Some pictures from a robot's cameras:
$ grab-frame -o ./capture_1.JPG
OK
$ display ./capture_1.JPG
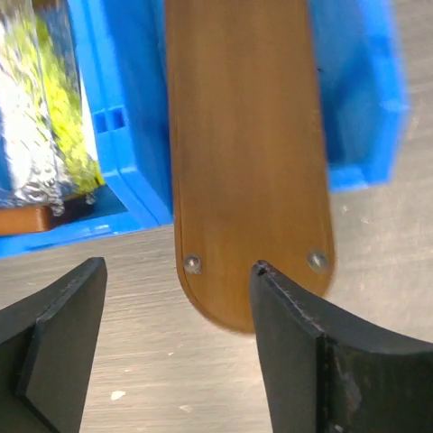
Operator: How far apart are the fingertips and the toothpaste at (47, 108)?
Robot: Roughly 8 inches.
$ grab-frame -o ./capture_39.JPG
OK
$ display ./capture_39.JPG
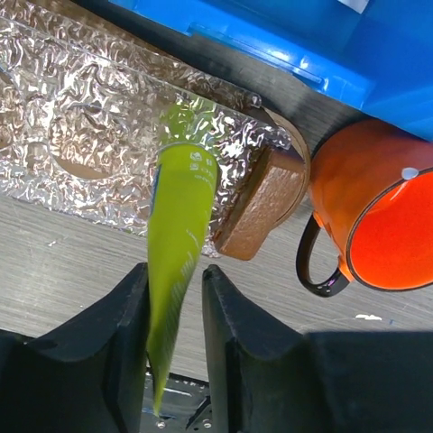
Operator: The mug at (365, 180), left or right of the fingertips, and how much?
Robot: Right by 4 inches.
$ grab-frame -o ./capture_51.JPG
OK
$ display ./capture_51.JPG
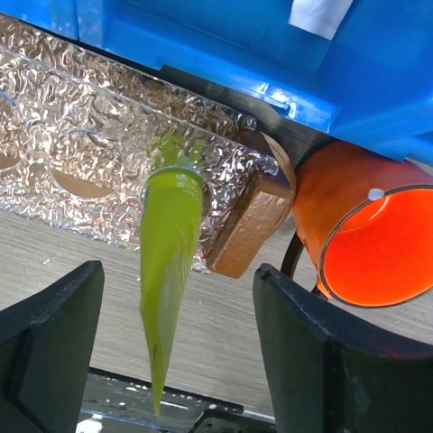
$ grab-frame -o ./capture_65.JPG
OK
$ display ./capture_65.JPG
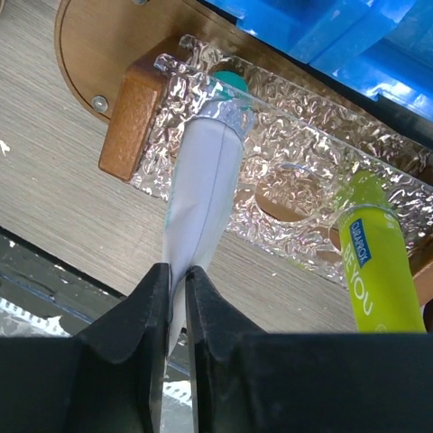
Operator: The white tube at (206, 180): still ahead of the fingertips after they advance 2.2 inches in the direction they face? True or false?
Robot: False.
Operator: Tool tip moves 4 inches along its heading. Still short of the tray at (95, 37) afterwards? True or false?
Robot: True.
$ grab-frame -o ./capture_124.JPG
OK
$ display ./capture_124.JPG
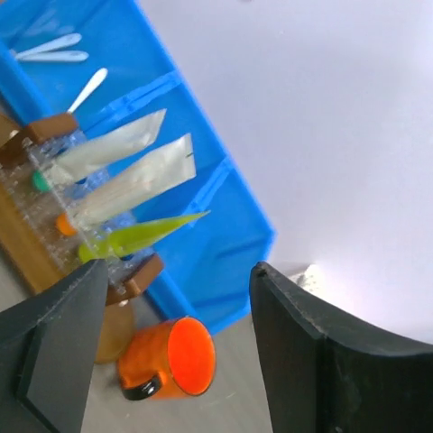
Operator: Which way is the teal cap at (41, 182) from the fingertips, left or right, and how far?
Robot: Left by 5 inches.
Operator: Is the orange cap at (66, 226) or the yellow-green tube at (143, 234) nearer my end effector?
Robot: The yellow-green tube.
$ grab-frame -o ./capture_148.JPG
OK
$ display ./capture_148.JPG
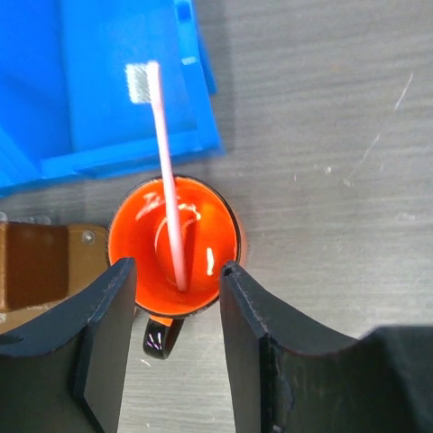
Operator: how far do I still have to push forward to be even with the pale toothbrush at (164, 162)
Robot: Roughly 4 inches.
